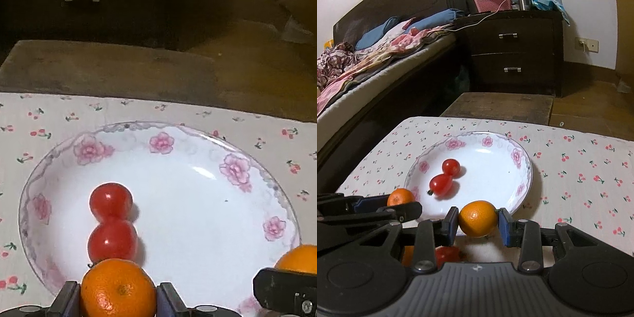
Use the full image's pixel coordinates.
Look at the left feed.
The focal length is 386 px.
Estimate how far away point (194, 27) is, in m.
1.211
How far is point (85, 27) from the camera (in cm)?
96.3
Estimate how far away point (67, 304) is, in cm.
12.6
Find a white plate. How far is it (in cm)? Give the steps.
Pixel: (242, 262)
Edge pixels: (22, 195), (299, 236)
Apparent size = √((299 - 22)² + (236 - 195)²) = 280 px
Actual size ≈ 18.7 cm
Distance = focal length · actual size / apparent size = 386 · 18.7 / 280 = 25.8 cm
